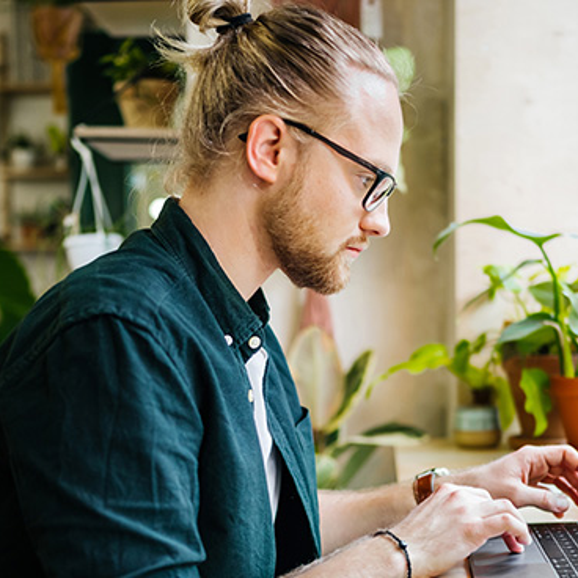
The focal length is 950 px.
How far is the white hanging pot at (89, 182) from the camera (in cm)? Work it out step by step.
Endpoints: (71, 137), (112, 251)
Actual size ~ 27.4 cm
Apparent size = sqrt((112 - 71)**2 + (251 - 137)**2) = 121 px
Depth = focal length * actual size / apparent size = 950 * 27.4 / 121 = 215.1 cm
